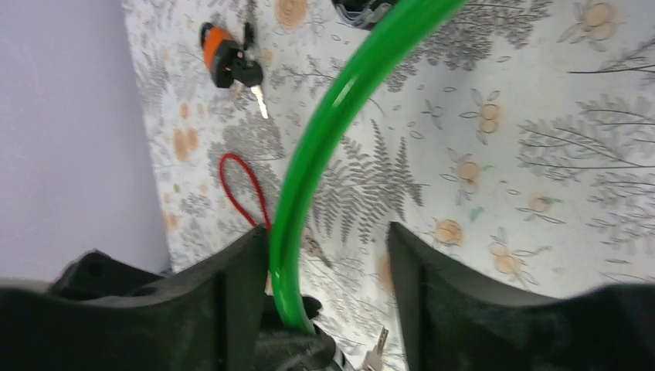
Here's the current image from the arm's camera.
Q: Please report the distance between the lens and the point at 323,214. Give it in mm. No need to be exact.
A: Roughly 300 mm
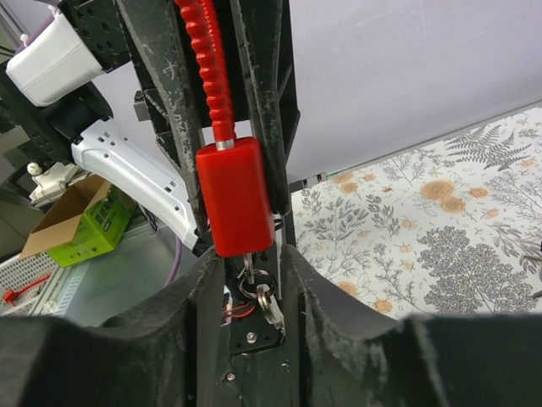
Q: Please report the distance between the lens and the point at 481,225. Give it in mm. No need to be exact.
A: Roughly 478 mm
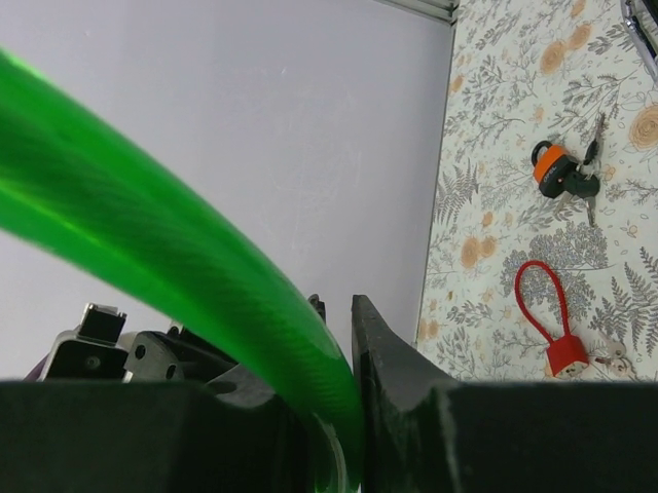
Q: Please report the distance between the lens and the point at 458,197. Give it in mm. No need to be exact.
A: Roughly 677 mm
